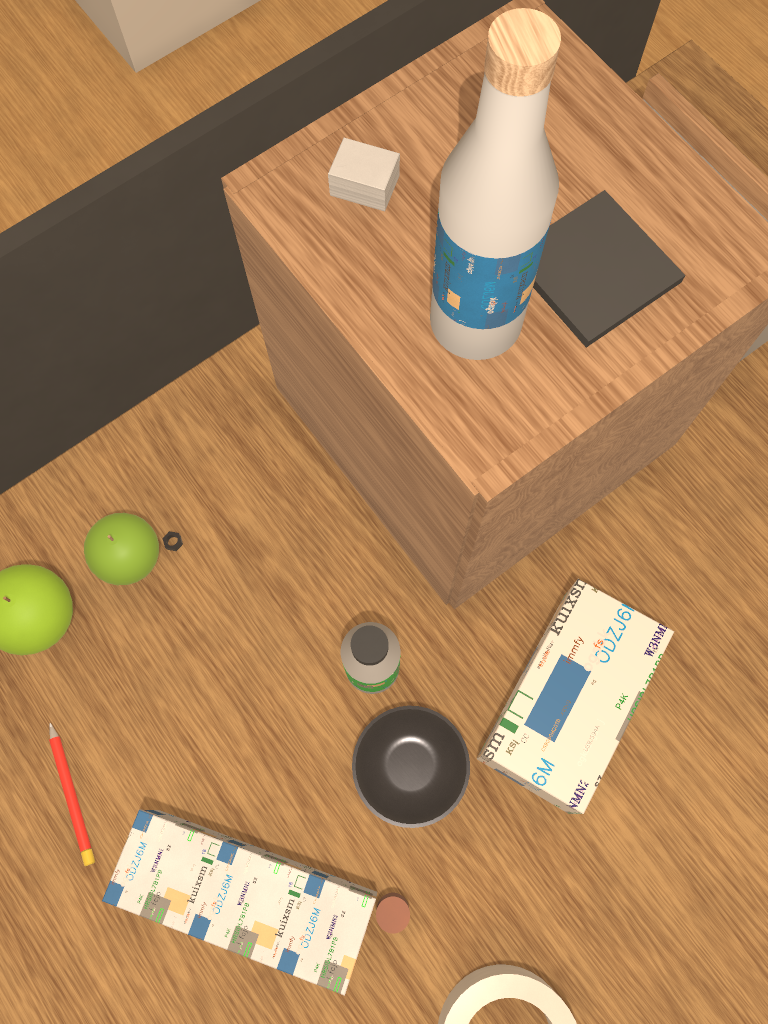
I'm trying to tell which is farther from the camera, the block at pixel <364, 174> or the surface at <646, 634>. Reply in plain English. Depth comparison of the block at pixel <364, 174> and the surface at <646, 634>: the farther is the surface at <646, 634>.
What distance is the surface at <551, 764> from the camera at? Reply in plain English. Along the camera's viewing axis, the surface at <551, 764> is 76.2 centimetres out.
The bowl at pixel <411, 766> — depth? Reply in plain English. The range from the camera to the bowl at pixel <411, 766> is 82.2 centimetres.
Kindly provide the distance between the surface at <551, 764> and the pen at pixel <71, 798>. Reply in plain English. The estimated distance from the pen at pixel <71, 798> to the surface at <551, 764> is 41.1 centimetres.
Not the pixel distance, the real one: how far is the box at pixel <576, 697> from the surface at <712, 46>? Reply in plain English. The 3D distance between the box at pixel <576, 697> and the surface at <712, 46> comes to 163.0 centimetres.
